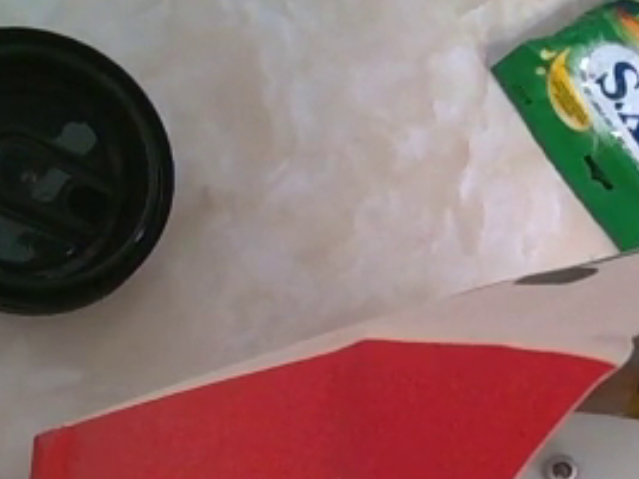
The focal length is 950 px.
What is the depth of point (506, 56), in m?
0.416
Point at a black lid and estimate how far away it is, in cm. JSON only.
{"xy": [27, 168], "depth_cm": 31.3}
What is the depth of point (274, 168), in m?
0.372
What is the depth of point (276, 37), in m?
0.385
